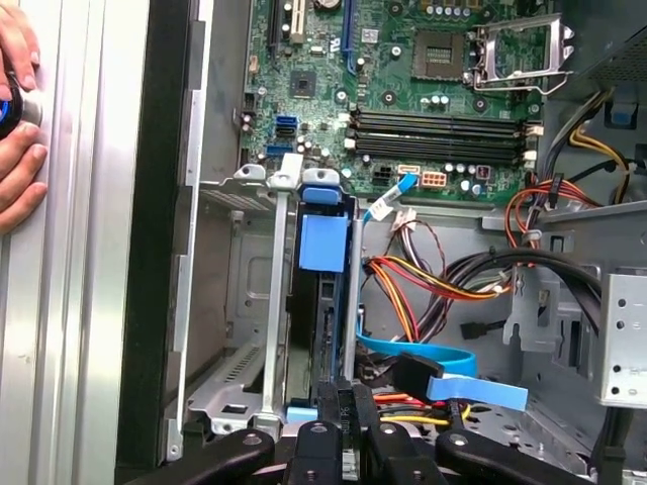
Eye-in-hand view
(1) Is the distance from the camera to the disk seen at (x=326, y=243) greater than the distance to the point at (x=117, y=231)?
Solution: no
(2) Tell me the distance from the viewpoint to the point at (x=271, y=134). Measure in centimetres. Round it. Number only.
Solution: 33
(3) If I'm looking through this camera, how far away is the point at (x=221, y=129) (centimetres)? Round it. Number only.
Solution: 29
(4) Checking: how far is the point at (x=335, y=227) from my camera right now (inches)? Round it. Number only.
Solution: 7
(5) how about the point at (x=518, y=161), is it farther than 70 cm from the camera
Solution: no
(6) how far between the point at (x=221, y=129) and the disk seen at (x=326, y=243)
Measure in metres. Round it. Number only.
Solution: 0.15
